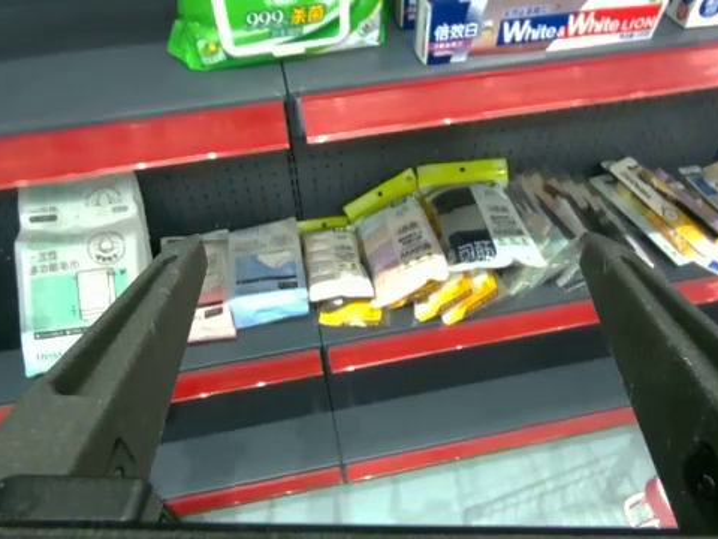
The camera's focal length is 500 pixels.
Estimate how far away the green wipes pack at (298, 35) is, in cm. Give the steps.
Real span ≈ 20.6 cm
Endpoints: (169, 35), (385, 35)
Apparent span = 385 - 169 = 216 px
Distance = focal length × real span / apparent span = 500 × 20.6 / 216 = 47.7 cm
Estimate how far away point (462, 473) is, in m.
1.085
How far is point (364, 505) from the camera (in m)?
1.059
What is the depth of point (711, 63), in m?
0.487
